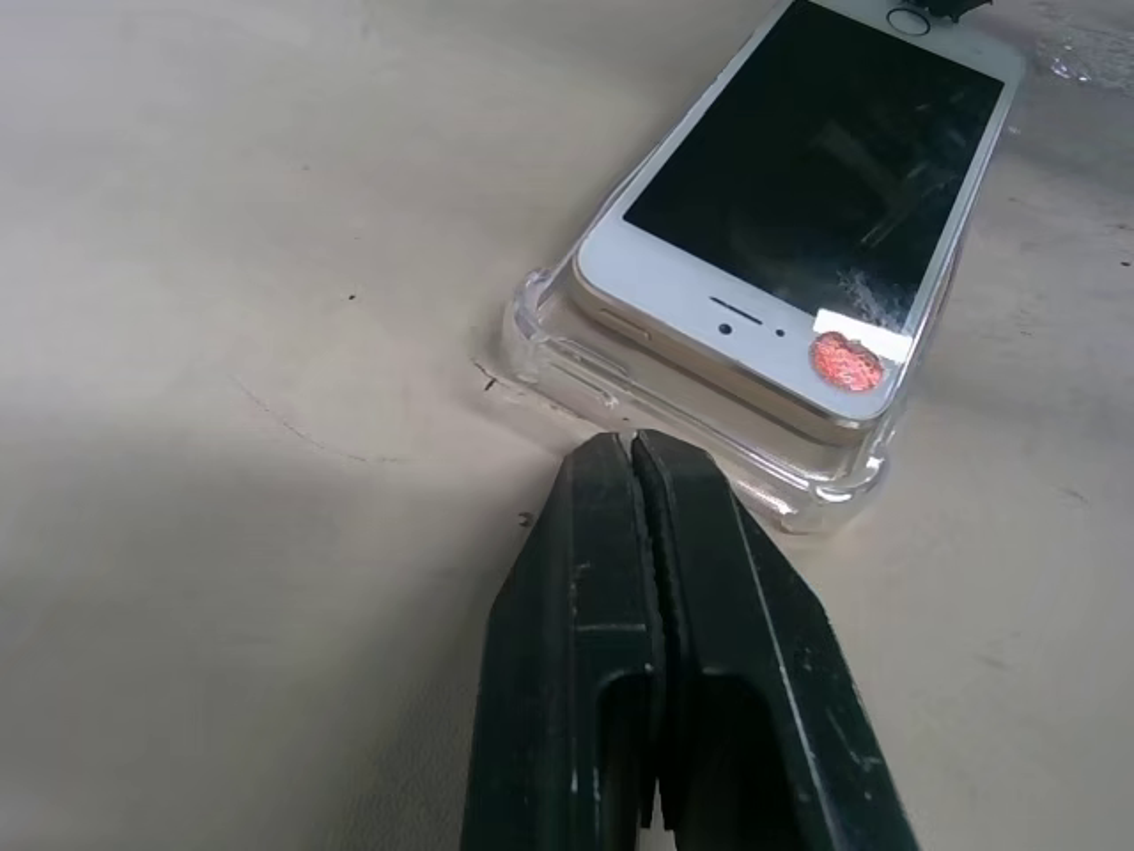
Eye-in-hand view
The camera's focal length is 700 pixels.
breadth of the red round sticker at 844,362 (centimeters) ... 1.1
